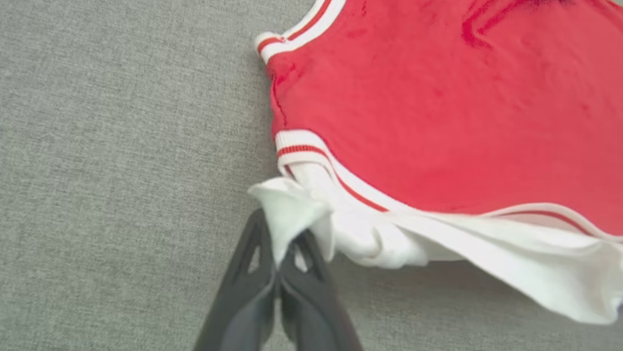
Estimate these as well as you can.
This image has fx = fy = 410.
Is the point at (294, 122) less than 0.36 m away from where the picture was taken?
Yep.
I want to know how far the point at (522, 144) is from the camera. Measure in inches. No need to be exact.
About 10 in.
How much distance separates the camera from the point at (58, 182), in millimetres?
About 146 mm.
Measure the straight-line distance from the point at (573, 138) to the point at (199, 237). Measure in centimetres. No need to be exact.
About 23 cm.
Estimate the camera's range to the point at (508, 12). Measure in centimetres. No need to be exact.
About 29 cm.
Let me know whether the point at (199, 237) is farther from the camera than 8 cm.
Yep.
